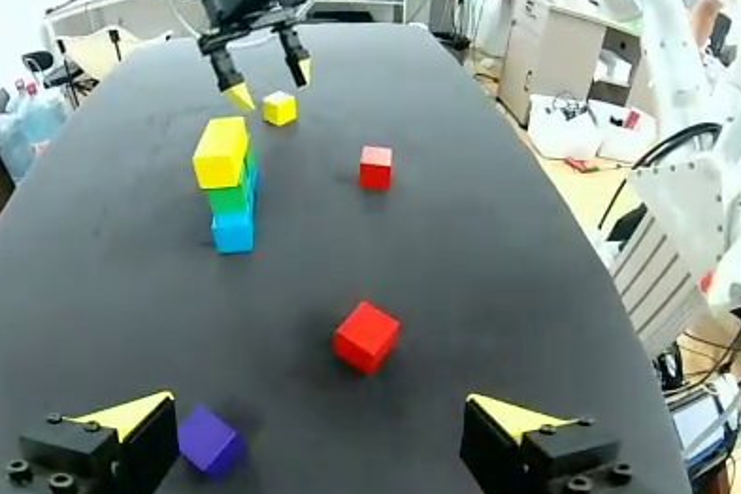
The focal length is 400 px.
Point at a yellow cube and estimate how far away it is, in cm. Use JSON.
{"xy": [217, 161], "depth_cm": 28.5}
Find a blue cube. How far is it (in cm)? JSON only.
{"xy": [230, 227], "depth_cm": 31.8}
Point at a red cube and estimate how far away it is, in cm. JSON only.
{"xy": [364, 340], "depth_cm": 24.6}
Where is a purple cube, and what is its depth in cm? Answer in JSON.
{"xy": [210, 444], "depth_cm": 20.2}
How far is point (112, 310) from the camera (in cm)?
29.8
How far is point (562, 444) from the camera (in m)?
0.06
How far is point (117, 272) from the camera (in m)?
0.33
